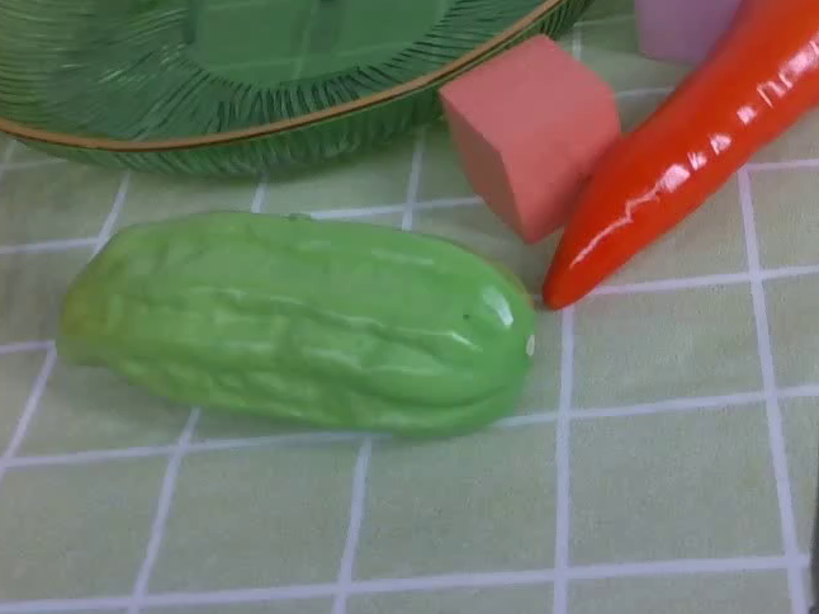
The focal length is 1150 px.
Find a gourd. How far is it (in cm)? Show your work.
Position in the image: (297, 325)
Edge pixels: (287, 421), (311, 216)
Size in the image = sqrt((311 - 287)^2 + (421 - 216)^2) = 206 px
True size ≈ 4.7 cm
Distance = focal length * true size / size in the image = 1150 * 4.7 / 206 = 26.2 cm
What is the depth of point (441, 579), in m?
0.246
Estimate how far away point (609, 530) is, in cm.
24.6
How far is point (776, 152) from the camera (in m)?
0.318
